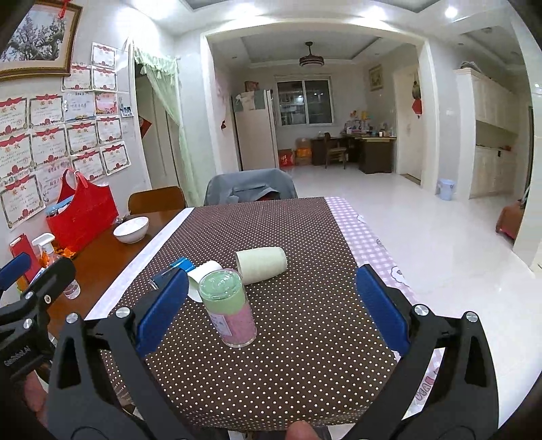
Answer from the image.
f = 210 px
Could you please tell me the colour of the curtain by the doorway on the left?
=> Pale green
I'm wondering how far the spot seen at (x=262, y=265) is from the point at (x=220, y=42). Give it in cm. Use a full sentence.
=> The real-world distance between the point at (x=220, y=42) and the spot seen at (x=262, y=265) is approximately 345.7 centimetres.
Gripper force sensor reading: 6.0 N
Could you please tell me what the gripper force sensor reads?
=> 6.0 N
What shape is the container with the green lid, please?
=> It is roughly cylindrical, with a rounded top.
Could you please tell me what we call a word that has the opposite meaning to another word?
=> An antonym
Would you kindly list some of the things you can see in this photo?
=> I can see a dining table with a dotted cover, a tall container with a green lid, a bowl, a bag, chairs, wall sheets, a picture frame and a fridge.
